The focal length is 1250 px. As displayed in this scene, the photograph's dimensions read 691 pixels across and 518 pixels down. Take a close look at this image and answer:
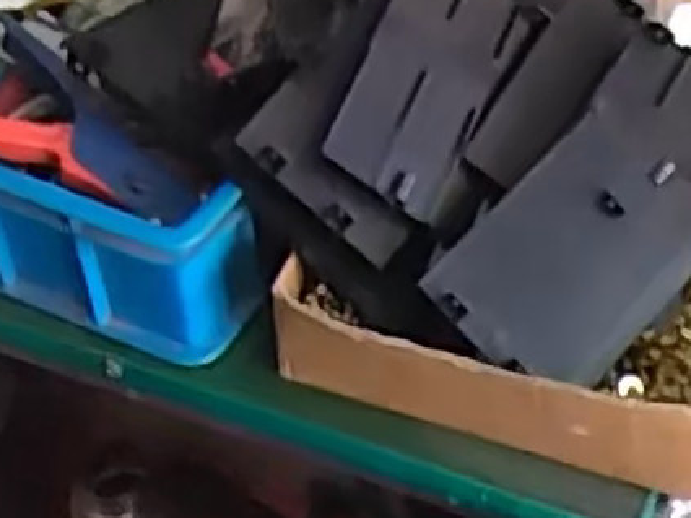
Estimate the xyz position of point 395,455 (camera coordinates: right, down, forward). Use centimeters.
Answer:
(2.2, 8.7, 55.4)

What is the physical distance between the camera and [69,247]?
60.5 cm

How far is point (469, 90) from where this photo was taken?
1.880 ft

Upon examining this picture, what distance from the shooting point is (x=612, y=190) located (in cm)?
55.9

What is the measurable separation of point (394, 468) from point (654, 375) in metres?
0.12

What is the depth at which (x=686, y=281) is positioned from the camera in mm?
568

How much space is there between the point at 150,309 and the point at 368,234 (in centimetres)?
11.8

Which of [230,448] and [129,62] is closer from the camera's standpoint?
[129,62]

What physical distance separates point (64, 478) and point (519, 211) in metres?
0.43

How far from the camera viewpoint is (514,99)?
1.907 ft

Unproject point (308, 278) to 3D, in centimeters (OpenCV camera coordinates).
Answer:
(-1.7, 0.9, 57.9)

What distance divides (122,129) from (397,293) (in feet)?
0.51

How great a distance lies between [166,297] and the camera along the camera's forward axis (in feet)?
1.90

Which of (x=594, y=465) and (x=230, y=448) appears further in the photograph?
(x=230, y=448)

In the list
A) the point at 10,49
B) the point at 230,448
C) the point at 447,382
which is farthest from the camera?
the point at 230,448

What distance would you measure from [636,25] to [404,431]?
23.0 cm

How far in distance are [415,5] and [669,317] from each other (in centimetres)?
18.3

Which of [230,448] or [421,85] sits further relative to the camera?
[230,448]

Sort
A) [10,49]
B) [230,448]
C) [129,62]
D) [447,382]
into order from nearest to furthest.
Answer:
[447,382], [129,62], [10,49], [230,448]

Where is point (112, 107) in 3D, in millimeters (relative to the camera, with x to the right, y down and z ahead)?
(-110, -72, 601)

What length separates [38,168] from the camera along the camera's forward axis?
0.59 meters

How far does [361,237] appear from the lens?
0.55 m

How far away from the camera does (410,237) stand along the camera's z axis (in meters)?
0.56
